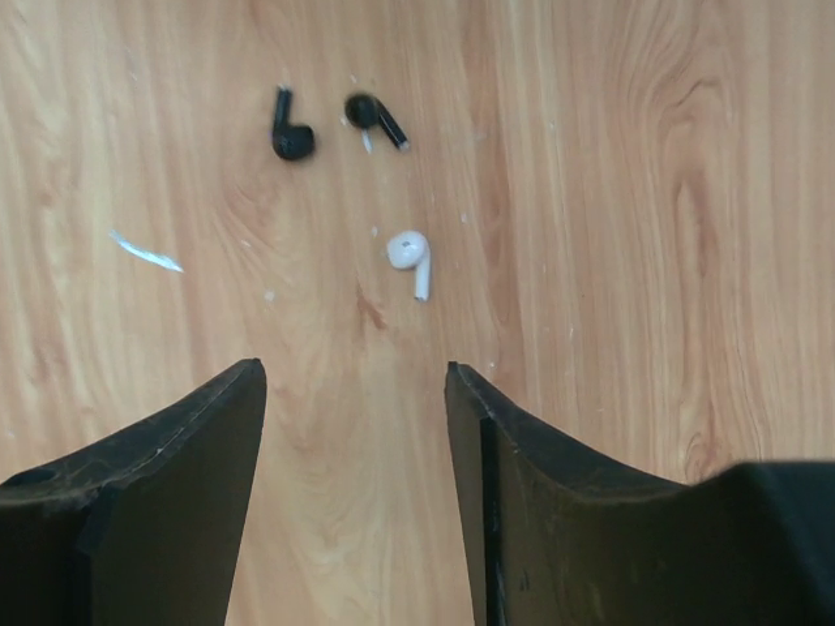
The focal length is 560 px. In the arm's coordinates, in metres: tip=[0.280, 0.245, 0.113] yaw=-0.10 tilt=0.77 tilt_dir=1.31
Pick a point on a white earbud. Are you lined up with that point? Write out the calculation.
White earbud: pixel (407, 248)
Where the gripper would land if lowered vertically: (332, 321)
Offset right in the image ~ 0.034 m
Offset up in the image ~ 0.033 m
Image right, in the arm's axes = (cos(yaw), sin(yaw)) = (cos(-0.10), sin(-0.10)) = (0.995, -0.100)
Image up, in the arm's axes = (-sin(yaw), cos(yaw)) = (0.100, 0.995)
Move = offset right * image right + offset up * image up = 0.034 * (0.995, -0.100) + 0.033 * (0.100, 0.995) = (0.037, 0.029) m
New position = tip + move = (0.280, 0.245) + (0.037, 0.029) = (0.317, 0.274) m
Distance to move = sqrt(0.037**2 + 0.029**2) = 0.047 m
Lined up (within 0.02 m)? 0.047 >= 0.02, so no
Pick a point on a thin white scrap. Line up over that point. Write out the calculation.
Thin white scrap: pixel (161, 260)
Where the gripper would land if lowered vertically: (332, 321)
Offset right in the image ~ -0.073 m
Offset up in the image ~ 0.029 m
Image right, in the arm's axes = (cos(yaw), sin(yaw)) = (cos(-0.10), sin(-0.10)) = (0.995, -0.100)
Image up, in the arm's axes = (-sin(yaw), cos(yaw)) = (0.100, 0.995)
Move = offset right * image right + offset up * image up = -0.073 * (0.995, -0.100) + 0.029 * (0.100, 0.995) = (-0.070, 0.036) m
New position = tip + move = (0.280, 0.245) + (-0.070, 0.036) = (0.210, 0.281) m
Distance to move = sqrt((-0.070)**2 + 0.036**2) = 0.079 m
Lined up already (within 0.02 m)? 0.079 >= 0.02, so no
